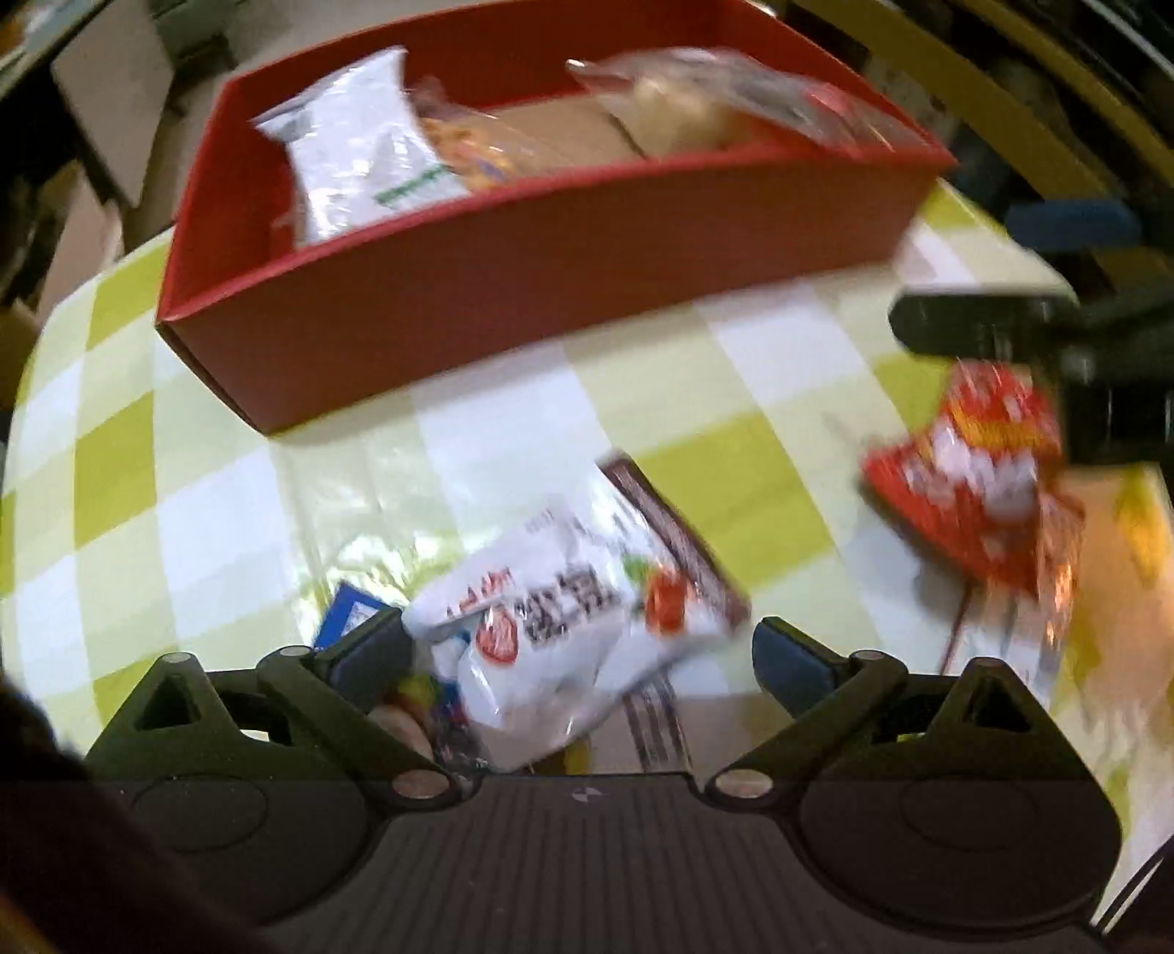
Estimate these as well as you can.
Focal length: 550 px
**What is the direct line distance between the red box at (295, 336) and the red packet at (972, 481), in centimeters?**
about 22.1 centimeters

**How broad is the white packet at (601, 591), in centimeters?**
about 5.6 centimeters

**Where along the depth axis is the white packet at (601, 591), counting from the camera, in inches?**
about 6.0 inches

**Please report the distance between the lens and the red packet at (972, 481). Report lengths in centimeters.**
about 15.2 centimeters

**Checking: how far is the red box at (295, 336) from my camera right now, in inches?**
about 5.6 inches

